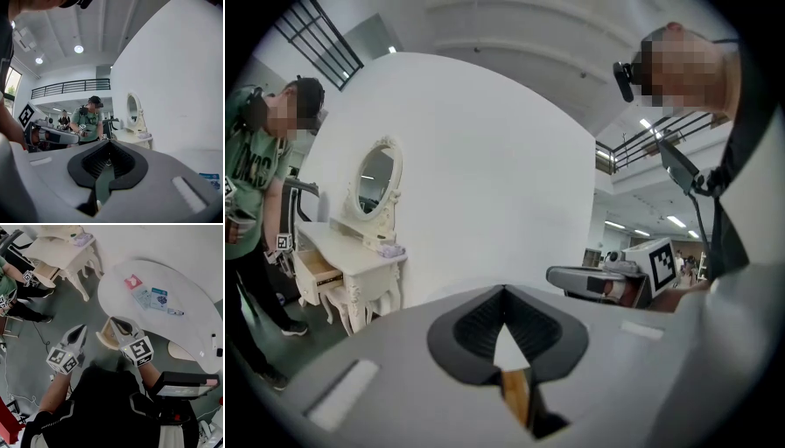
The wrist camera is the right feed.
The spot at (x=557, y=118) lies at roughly 35 inches from the camera.
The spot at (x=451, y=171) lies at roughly 32 inches from the camera.
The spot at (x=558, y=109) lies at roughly 35 inches from the camera.
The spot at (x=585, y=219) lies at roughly 34 inches from the camera.
